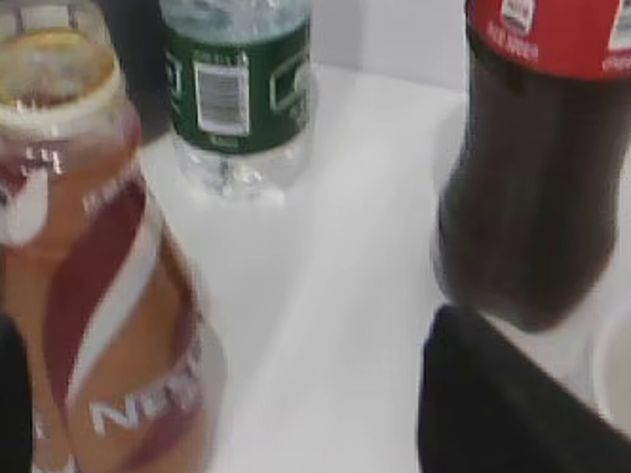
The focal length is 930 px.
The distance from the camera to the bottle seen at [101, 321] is 203 mm.
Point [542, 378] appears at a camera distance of 103 mm.
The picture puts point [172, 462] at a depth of 246 mm.
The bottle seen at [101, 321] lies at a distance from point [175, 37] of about 161 mm.
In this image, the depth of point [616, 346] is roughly 220 mm.
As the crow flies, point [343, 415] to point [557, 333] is 81 mm.
